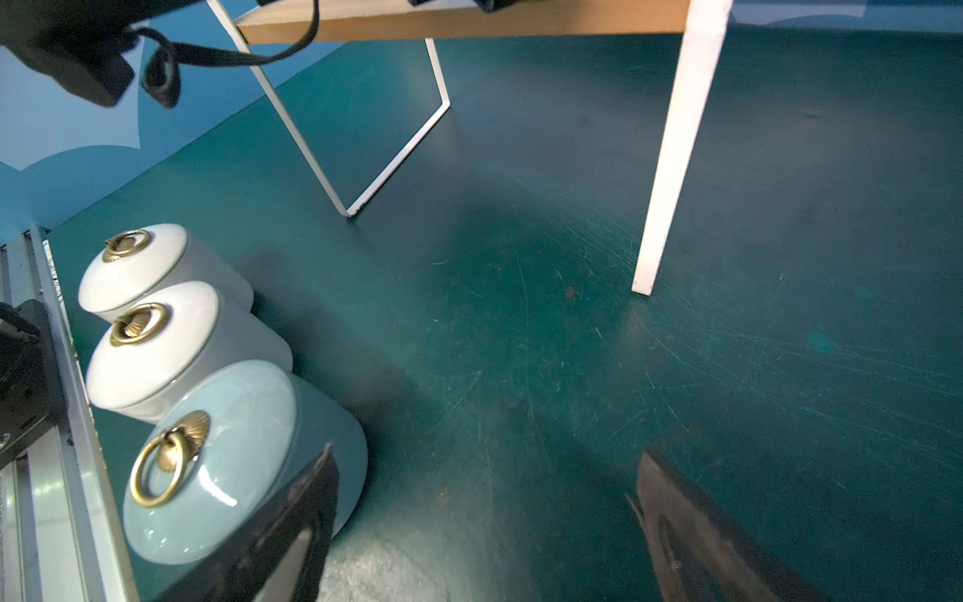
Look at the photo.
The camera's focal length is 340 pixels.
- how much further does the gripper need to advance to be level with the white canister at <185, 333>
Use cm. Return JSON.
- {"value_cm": 9.3}
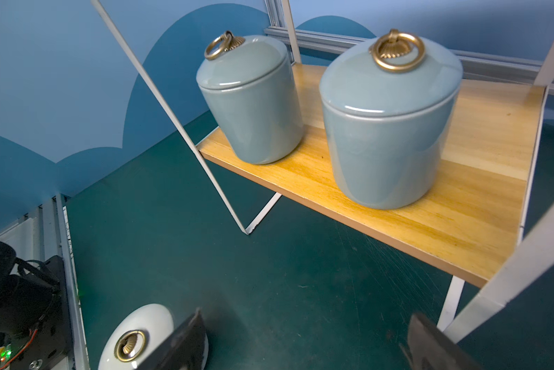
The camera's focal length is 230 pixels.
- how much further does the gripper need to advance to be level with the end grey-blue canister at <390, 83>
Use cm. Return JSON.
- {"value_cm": 6.3}
